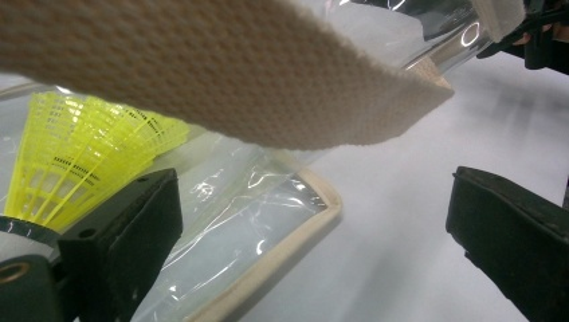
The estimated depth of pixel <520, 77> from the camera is 41.7cm.
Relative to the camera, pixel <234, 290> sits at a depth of 13.4cm.
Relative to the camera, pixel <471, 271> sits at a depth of 17.5cm.
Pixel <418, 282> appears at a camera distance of 16.4cm.
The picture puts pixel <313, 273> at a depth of 15.8cm.
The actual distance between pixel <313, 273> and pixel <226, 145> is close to 11.2cm.
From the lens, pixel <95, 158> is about 15.0cm away.
